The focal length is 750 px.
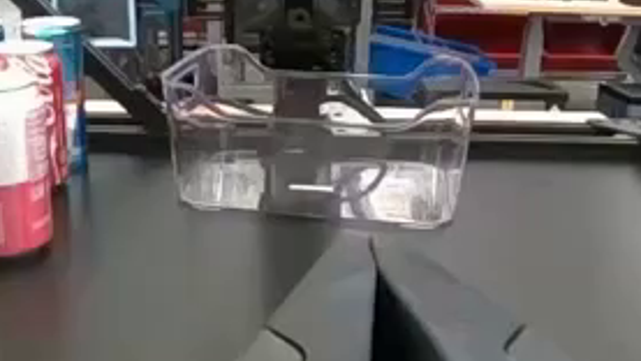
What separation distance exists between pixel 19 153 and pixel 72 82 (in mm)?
178

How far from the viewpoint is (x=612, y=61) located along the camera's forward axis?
12.442 feet

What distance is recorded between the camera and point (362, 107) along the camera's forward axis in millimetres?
587

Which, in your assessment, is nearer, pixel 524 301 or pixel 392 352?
pixel 392 352

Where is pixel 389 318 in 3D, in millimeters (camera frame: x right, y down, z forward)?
(8, 16, 88)

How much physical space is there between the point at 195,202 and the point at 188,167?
3.2cm

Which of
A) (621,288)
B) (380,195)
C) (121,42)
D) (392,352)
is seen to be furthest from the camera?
(121,42)

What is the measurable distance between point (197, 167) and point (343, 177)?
4.79 inches

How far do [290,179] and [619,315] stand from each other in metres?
0.26

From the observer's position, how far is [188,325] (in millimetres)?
464

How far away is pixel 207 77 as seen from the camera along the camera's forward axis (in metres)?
0.62

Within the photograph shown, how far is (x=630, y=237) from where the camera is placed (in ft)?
2.00

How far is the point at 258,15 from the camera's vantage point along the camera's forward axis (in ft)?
1.85

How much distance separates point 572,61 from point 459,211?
3.38m

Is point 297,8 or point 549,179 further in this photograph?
point 549,179

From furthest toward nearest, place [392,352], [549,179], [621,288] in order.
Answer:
[549,179] > [621,288] > [392,352]

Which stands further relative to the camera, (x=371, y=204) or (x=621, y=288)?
(x=371, y=204)

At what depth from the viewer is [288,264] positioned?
0.54 meters

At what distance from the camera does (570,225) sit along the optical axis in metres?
0.63

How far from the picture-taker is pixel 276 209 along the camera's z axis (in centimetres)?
62.8

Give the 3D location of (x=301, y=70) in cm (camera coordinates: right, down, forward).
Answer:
(-1.5, -8.8, 59.7)

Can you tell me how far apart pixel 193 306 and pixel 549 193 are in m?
0.37

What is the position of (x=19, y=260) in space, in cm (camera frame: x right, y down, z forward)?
(-21.4, 5.6, 53.2)
